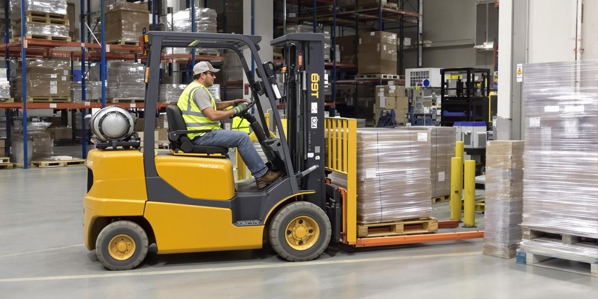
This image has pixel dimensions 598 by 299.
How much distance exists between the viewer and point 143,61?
17.4 m

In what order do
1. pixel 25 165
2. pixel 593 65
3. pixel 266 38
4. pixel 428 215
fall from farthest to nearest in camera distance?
pixel 266 38
pixel 25 165
pixel 428 215
pixel 593 65

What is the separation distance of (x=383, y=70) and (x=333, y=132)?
50.3 ft

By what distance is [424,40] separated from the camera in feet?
83.1

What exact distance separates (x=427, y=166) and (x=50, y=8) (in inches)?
394

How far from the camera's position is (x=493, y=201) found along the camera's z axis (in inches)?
219

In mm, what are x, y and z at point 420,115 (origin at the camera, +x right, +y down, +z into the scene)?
(3914, -1098, 20516)

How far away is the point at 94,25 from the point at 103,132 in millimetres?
12853

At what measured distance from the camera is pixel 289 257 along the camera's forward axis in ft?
17.4

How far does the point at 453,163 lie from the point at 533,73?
1771mm

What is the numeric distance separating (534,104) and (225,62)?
44.2 ft

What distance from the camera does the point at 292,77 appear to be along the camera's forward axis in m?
5.64

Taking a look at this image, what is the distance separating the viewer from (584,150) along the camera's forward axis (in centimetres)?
488

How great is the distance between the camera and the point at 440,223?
6715 mm

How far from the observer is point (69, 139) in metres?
21.7

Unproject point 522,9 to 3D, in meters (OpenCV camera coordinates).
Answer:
(2.14, -1.34, 6.10)

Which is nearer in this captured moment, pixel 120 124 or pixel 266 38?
pixel 120 124

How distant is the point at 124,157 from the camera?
4.98 meters

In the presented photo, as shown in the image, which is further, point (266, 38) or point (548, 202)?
point (266, 38)

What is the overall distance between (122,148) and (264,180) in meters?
1.21

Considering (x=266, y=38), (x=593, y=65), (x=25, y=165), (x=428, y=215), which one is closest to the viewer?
(x=593, y=65)

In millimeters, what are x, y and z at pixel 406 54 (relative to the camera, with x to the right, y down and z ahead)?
(4408, -3882, 26109)

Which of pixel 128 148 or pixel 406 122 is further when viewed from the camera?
pixel 406 122
